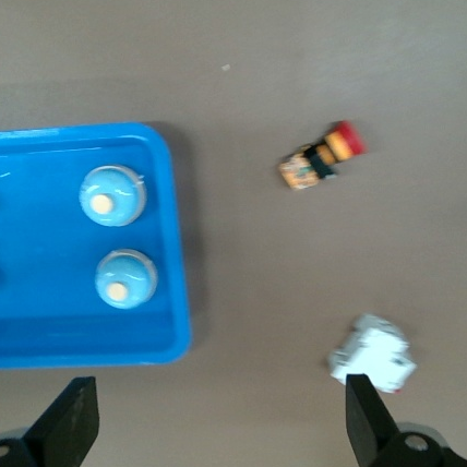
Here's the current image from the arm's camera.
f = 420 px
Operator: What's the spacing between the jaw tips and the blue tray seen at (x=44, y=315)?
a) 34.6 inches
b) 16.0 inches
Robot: b) 16.0 inches
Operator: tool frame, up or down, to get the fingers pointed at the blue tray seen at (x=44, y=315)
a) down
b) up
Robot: a) down
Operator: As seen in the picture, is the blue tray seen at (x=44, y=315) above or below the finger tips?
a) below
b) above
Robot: b) above
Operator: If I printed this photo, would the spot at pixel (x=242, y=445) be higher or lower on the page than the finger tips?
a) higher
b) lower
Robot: b) lower
